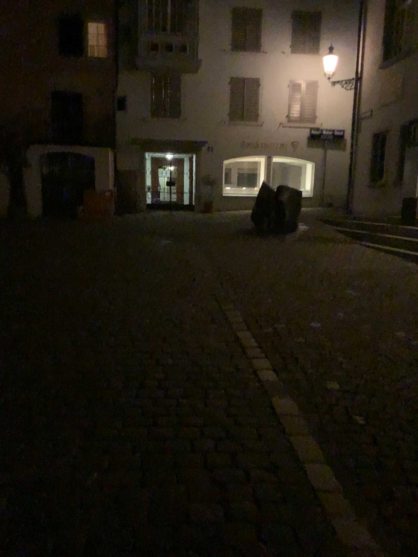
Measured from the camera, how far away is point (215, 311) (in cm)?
461

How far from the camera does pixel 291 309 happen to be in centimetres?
465

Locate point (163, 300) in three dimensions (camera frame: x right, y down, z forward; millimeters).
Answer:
(-480, 299, 4938)

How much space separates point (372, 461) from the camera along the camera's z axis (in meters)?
2.28

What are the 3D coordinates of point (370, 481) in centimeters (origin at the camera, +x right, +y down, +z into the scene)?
(75, 96, 213)

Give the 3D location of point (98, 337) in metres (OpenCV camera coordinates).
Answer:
(-0.90, 0.53, 3.78)

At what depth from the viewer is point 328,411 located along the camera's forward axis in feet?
9.06

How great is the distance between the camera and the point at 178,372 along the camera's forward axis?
3.19 metres

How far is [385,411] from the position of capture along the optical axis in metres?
2.75

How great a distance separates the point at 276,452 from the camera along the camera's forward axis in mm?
2328

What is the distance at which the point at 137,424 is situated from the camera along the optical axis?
8.23 ft

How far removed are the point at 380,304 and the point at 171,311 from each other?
2.16 metres

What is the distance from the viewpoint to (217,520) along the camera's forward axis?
185 cm

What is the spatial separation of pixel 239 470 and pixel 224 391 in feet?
2.57
